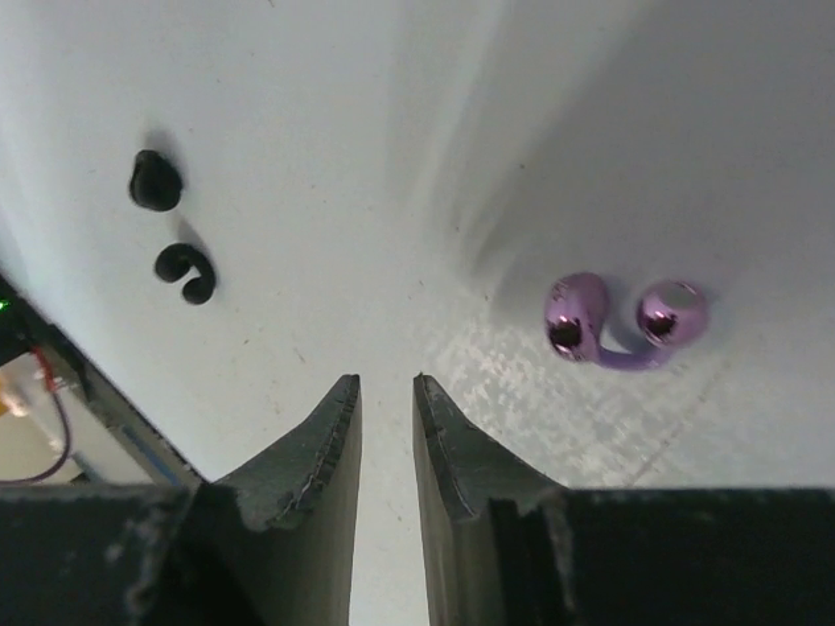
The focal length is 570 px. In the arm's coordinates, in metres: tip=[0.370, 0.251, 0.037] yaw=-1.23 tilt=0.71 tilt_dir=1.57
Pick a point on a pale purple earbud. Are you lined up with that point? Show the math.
Pale purple earbud: at (674, 304)
Where the gripper would land if lowered vertically: (440, 339)
Gap right in the image ≈ 0.055 m
Gap up in the image ≈ 0.042 m
Image right, in the arm's axes = (cos(yaw), sin(yaw)) = (cos(-1.23), sin(-1.23)) = (0.334, -0.942)
Image up, in the arm's axes = (-sin(yaw), cos(yaw)) = (0.942, 0.334)
Move = gap right × image right + gap up × image up = 0.055 × (0.334, -0.942) + 0.042 × (0.942, 0.334) = (0.058, -0.038) m
Goal = tip + move = (0.370, 0.251) + (0.058, -0.038) = (0.428, 0.213) m
Length of the move = √(0.058² + (-0.038)²) = 0.069 m
Lined up (within 0.02 m)? 0.069 ≥ 0.02, so no
